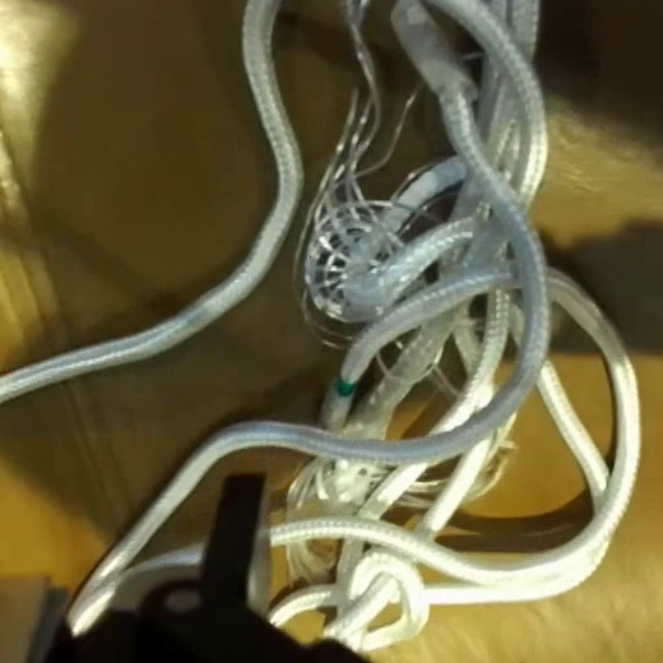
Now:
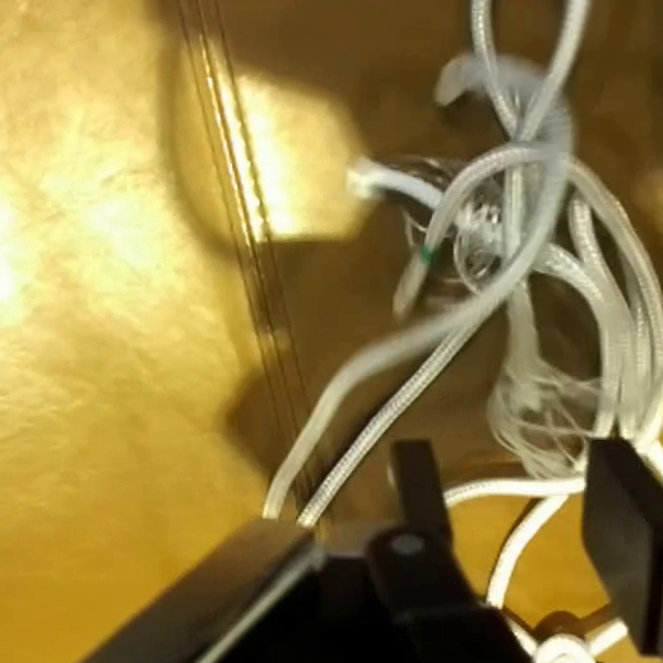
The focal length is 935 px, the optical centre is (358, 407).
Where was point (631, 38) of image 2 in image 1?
out of view
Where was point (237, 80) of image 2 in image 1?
out of view
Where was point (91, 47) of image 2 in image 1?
out of view
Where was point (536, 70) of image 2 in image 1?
out of view
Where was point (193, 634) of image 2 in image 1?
on the gripper
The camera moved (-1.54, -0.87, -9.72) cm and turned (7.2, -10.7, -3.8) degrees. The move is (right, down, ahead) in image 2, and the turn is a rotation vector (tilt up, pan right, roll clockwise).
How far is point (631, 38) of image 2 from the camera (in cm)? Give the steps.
Same point in image 1: out of view, so can't triangulate
Depth by eye ≈ 29.5 cm
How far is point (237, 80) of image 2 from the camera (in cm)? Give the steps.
Same point in image 1: out of view, so can't triangulate
Depth by eye ≈ 30.8 cm
